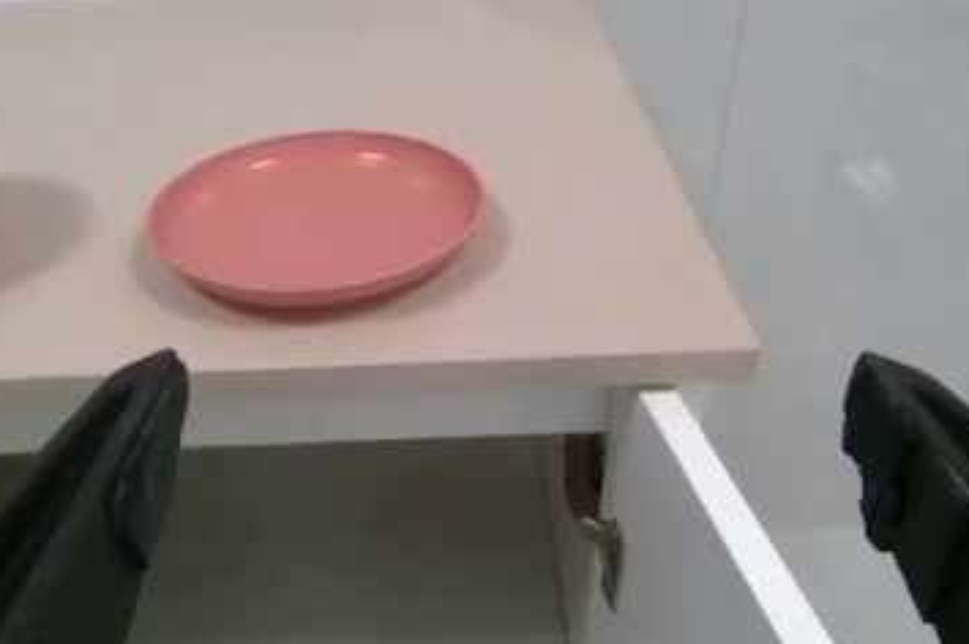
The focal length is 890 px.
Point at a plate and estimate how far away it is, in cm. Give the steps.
Pixel: (315, 219)
Endpoints: (148, 231), (483, 207)
Size in the image = sqrt((483 - 148)**2 + (231 - 207)**2) = 336 px
Physical size ~ 16.7 cm
Depth = focal length * physical size / size in the image = 890 * 16.7 / 336 = 44.2 cm
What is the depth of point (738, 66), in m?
0.89
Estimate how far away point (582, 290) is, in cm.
41.7
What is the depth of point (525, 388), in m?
0.39
